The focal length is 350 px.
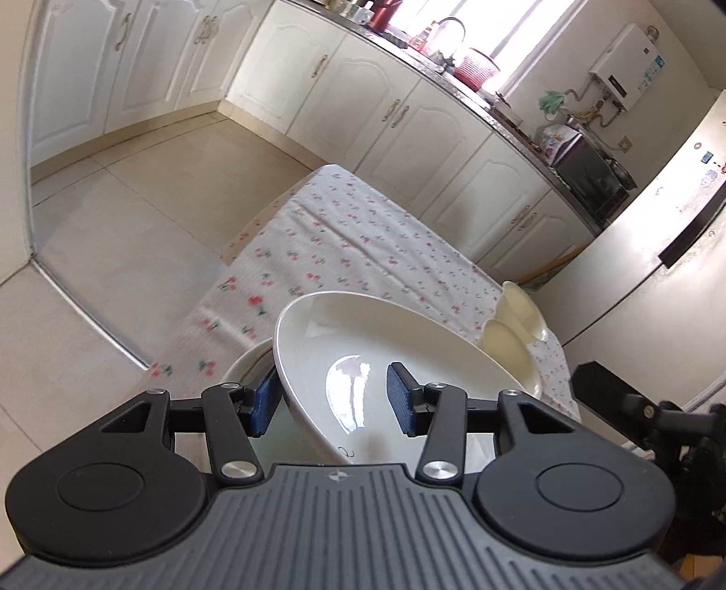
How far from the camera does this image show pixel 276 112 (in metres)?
1.38

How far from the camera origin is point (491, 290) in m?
0.50

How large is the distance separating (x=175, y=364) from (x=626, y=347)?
98.6 centimetres

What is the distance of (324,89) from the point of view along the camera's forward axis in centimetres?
127.9

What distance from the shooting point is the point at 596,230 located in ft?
4.39

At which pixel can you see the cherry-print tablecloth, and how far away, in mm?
(361, 244), 363 mm

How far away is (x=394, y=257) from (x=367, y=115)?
1174mm

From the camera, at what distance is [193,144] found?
1170mm

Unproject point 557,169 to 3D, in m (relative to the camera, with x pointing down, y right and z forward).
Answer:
(-0.588, 0.933, 1.354)

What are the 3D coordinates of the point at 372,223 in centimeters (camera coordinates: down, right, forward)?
(-8.6, 1.2, 40.8)

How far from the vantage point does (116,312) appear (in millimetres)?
634

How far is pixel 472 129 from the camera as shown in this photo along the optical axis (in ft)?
4.10

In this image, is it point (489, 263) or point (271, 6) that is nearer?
point (271, 6)

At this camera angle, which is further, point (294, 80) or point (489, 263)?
point (489, 263)

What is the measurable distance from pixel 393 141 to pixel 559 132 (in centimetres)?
88.2

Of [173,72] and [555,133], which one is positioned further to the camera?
[555,133]

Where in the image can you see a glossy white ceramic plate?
(361,355)

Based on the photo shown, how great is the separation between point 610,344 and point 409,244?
2.488 feet

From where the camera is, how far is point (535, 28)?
130.7 centimetres
